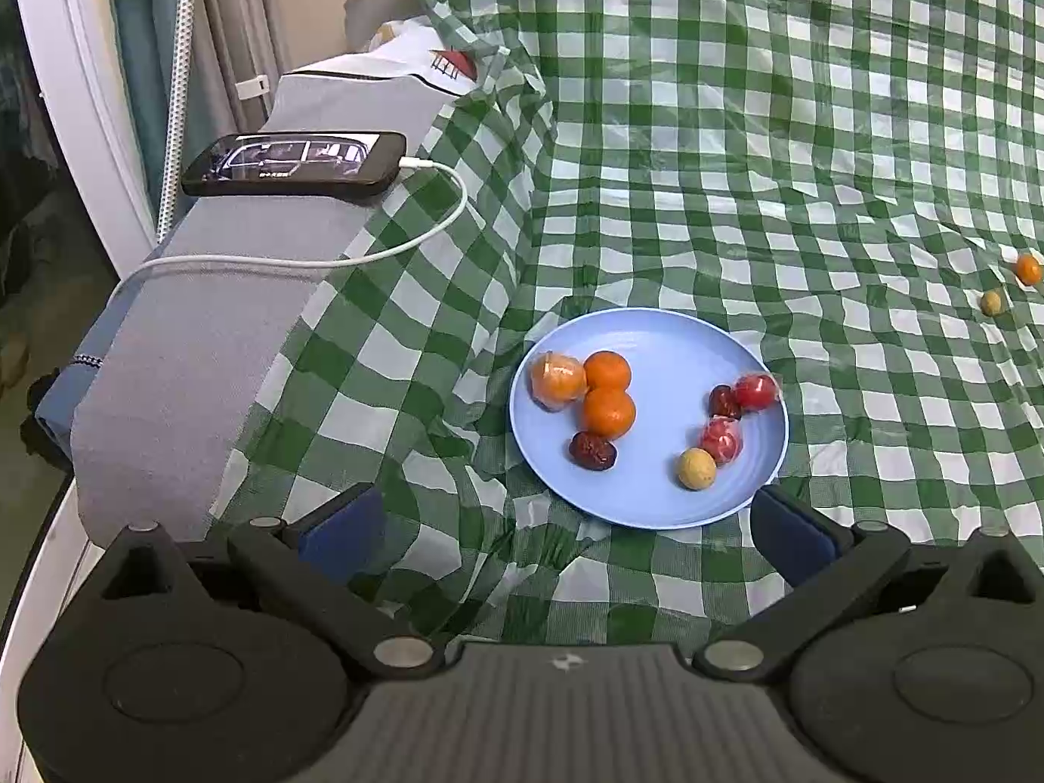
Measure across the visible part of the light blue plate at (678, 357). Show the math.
Physical size ≈ 20.1 cm
Edges: (510, 419), (788, 419)
Size in pixels = 788 − 510 = 278 px
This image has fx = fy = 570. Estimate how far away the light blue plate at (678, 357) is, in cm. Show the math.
Depth = focal length × physical size ÷ size in pixels = 570 × 20.1 ÷ 278 = 41.2 cm
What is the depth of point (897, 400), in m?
0.430
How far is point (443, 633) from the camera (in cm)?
28.0
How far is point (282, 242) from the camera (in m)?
0.303
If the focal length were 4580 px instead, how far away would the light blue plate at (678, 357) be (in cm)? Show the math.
Depth = focal length × physical size ÷ size in pixels = 4580 × 20.1 ÷ 278 = 331.1 cm
